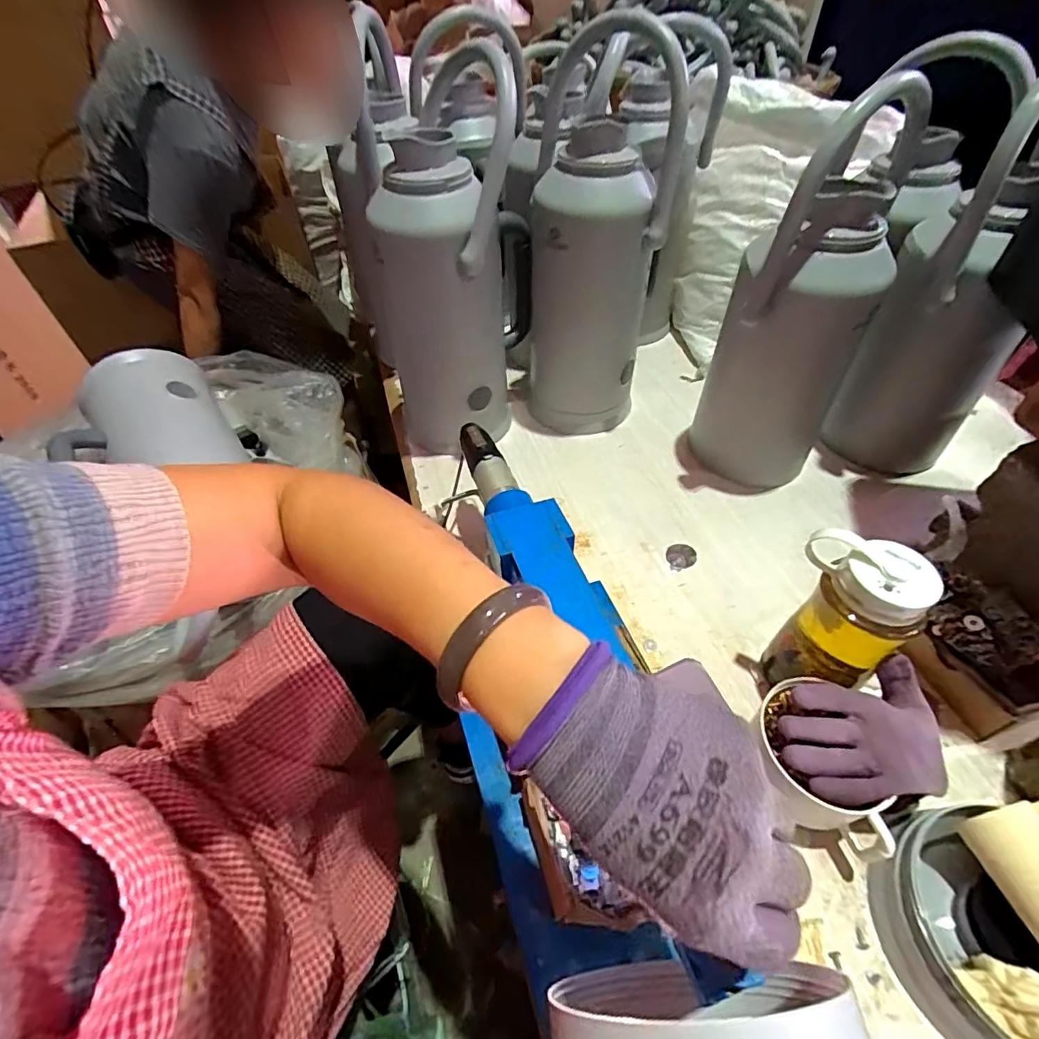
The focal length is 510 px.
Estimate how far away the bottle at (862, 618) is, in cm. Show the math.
Opposite edges: (837, 528), (772, 686)
Physical size ≈ 15.7 cm
Apparent size = sqrt((837 - 772)^2 + (686 - 528)^2) = 171 px
Distance = focal length * physical size / apparent size = 510 * 15.7 / 171 = 46.8 cm
